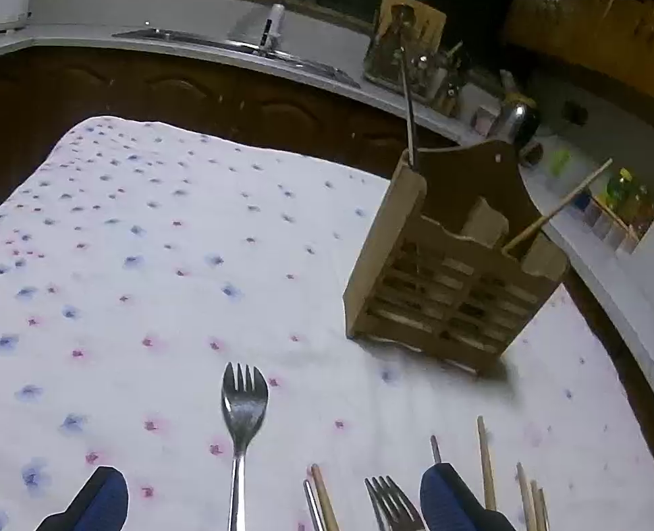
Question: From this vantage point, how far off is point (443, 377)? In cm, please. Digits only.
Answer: 35.0

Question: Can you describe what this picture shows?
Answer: A gripper's dark blue fingertips reach over a kitchen table with a white cloth dotted in blue and pink, where forks and thin sticks lie near a wooden utensil caddy, with a counter and sink behind.

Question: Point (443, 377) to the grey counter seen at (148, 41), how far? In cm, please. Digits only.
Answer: 129.0

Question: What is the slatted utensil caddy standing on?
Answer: It is standing on a table covered with a patterned cloth.

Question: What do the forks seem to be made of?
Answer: Shiny metal, probably steel

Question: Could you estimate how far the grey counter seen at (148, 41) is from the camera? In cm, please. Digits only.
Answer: 111.3

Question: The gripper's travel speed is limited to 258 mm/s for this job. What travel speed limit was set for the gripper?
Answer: 258 mm/s

